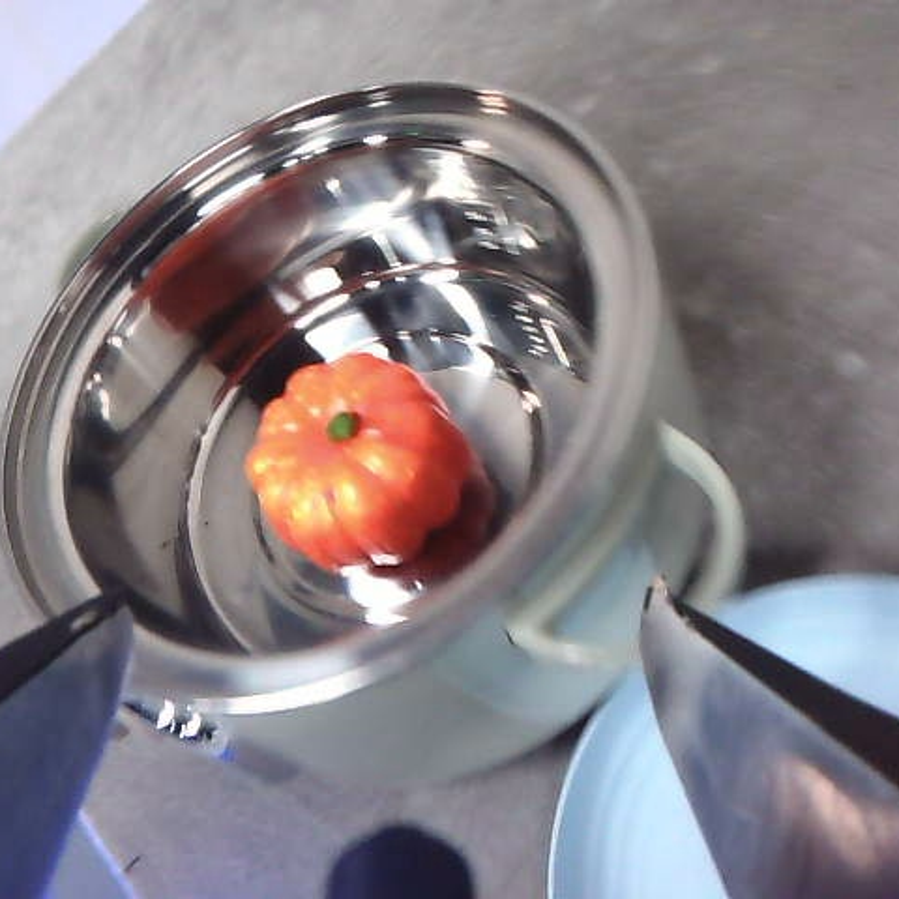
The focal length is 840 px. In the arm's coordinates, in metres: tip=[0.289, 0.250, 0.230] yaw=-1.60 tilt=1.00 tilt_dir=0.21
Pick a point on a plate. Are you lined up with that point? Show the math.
Plate: pixel (637, 810)
Where the gripper would land, going straight down: (578, 830)
Offset right in the picture ≈ 0.020 m
Offset up in the picture ≈ 0.009 m
Picture right, in the arm's axes = (cos(yaw), sin(yaw)) = (cos(-1.60), sin(-1.60)) = (-0.029, -1.000)
Picture up, in the arm's axes = (-sin(yaw), cos(yaw)) = (1.000, -0.029)
Move = offset right · picture right + offset up · picture up = 0.020 · (-0.029, -1.000) + 0.009 · (1.000, -0.029) = (0.008, -0.020) m
New position = tip + move = (0.289, 0.250) + (0.008, -0.020) = (0.297, 0.230) m
Length of the move = √(0.008² + (-0.020)²) = 0.022 m
Lined up (within 0.02 m)? 0.022 ≥ 0.02, so no
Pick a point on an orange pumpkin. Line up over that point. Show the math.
Orange pumpkin: pixel (354, 459)
Where the gripper would land, going straight down: (578, 830)
Offset right in the picture ≈ -0.050 m
Offset up in the picture ≈ 0.105 m
Picture right, in the arm's axes = (cos(yaw), sin(yaw)) = (cos(-1.60), sin(-1.60)) = (-0.029, -1.000)
Picture up, in the arm's axes = (-sin(yaw), cos(yaw)) = (1.000, -0.029)
Move = offset right · picture right + offset up · picture up = -0.050 · (-0.029, -1.000) + 0.105 · (1.000, -0.029) = (0.106, 0.047) m
New position = tip + move = (0.289, 0.250) + (0.106, 0.047) = (0.395, 0.297) m
Length of the move = √(0.106² + 0.047²) = 0.116 m
Lined up to begin with (within 0.02 m)? 0.116 ≥ 0.02, so no
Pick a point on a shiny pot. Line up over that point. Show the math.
Shiny pot: pixel (205, 287)
Where the gripper would land, going straight down: (578, 830)
Offset right in the picture ≈ -0.122 m
Offset up in the picture ≈ 0.207 m
Picture right, in the arm's axes = (cos(yaw), sin(yaw)) = (cos(-1.60), sin(-1.60)) = (-0.029, -1.000)
Picture up, in the arm's axes = (-sin(yaw), cos(yaw)) = (1.000, -0.029)
Move = offset right · picture right + offset up · picture up = -0.122 · (-0.029, -1.000) + 0.207 · (1.000, -0.029) = (0.211, 0.116) m
New position = tip + move = (0.289, 0.250) + (0.211, 0.116) = (0.500, 0.366) m
Length of the move = √(0.211² + 0.116²) = 0.241 m
Lined up to begin with (within 0.02 m)? 0.241 ≥ 0.02, so no
